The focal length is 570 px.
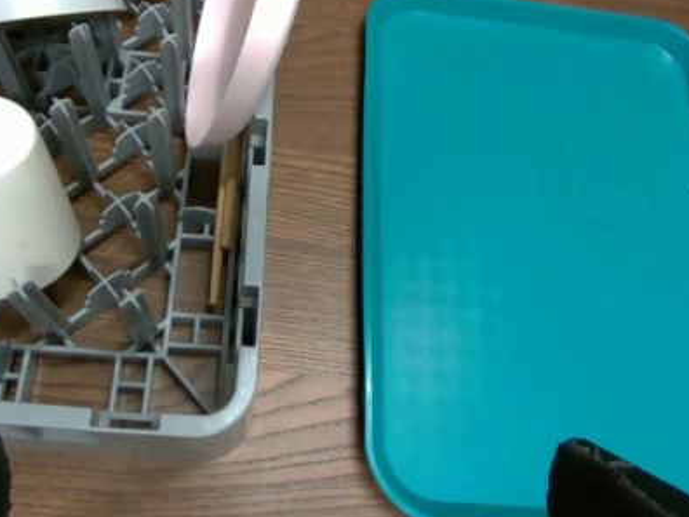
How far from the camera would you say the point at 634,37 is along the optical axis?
1.712ft

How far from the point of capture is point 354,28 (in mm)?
472

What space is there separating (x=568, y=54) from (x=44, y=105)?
42.4 cm

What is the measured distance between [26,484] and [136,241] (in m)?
0.159

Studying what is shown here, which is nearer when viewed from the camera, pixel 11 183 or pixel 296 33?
pixel 11 183

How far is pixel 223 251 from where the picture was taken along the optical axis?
355mm

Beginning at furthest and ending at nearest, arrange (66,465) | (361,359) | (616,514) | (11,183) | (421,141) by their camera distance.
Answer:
1. (421,141)
2. (361,359)
3. (66,465)
4. (11,183)
5. (616,514)

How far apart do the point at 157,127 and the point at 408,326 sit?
0.665 feet

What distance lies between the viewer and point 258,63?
0.855 feet

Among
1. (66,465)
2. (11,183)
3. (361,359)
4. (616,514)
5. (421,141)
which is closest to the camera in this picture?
(616,514)

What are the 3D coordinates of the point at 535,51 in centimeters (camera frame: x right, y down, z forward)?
(16.0, -17.5, 49.8)

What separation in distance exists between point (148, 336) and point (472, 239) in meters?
0.235

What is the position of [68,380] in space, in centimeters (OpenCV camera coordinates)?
(-16.5, 7.3, 32.1)

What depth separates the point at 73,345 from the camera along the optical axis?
319 millimetres

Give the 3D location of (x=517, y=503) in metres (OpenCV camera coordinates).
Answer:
(0.105, 0.150, 0.356)

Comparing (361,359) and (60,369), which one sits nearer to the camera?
(60,369)

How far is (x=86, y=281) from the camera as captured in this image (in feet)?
1.131

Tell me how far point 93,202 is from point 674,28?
0.505 meters

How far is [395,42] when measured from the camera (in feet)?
1.546

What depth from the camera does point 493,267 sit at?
0.413 m

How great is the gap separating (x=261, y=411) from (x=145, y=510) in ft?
0.284

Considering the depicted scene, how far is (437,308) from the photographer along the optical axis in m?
0.392

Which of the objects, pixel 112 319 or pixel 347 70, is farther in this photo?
pixel 347 70
